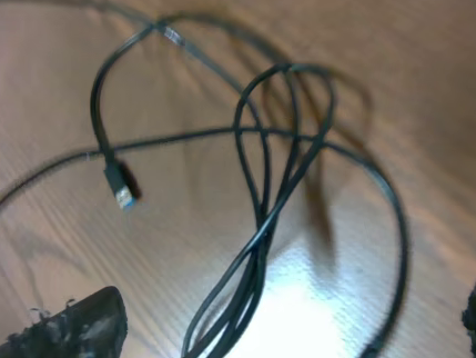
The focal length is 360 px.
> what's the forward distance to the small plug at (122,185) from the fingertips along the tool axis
The small plug at (122,185): 19.5 cm.
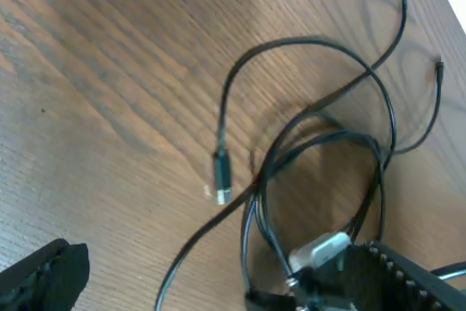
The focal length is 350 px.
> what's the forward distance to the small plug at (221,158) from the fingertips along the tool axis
The small plug at (221,158): 18.2 cm.
